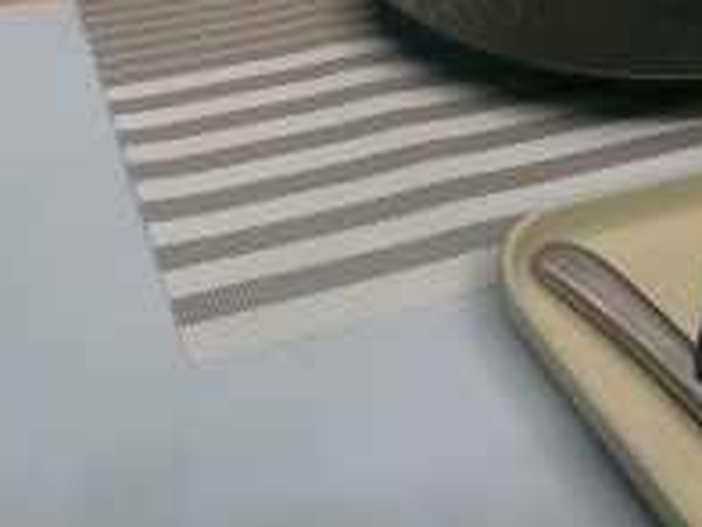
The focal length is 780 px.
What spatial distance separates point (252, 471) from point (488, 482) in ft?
0.177

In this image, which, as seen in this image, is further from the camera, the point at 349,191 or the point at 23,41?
the point at 23,41

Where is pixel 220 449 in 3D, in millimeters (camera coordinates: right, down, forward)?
(-32, 45, 188)

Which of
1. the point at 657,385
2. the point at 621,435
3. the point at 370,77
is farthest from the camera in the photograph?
the point at 370,77

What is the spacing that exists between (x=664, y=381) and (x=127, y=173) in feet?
0.573

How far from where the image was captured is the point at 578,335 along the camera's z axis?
8.44 inches

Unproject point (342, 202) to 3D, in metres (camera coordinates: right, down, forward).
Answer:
(-0.004, -0.020, 0.256)

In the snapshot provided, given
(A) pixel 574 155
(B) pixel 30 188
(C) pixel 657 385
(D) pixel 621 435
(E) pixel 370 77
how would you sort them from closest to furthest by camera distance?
(D) pixel 621 435, (C) pixel 657 385, (B) pixel 30 188, (A) pixel 574 155, (E) pixel 370 77

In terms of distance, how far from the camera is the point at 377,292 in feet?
0.748

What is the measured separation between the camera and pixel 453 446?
7.63 inches

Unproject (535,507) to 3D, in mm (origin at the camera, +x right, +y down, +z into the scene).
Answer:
(40, 54, 184)

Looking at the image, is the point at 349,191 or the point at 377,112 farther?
the point at 377,112

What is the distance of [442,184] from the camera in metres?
0.266

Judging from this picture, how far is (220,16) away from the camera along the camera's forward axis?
35.1 cm

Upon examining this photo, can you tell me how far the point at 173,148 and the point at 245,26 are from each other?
0.318ft

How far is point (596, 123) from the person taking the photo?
0.969 ft

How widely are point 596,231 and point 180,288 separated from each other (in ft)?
0.410

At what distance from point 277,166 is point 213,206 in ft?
0.097

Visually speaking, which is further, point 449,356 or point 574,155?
point 574,155

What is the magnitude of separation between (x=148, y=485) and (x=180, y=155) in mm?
129

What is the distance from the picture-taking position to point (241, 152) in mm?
275

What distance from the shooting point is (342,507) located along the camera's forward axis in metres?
0.180

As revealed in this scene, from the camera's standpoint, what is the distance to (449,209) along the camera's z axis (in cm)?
25.7
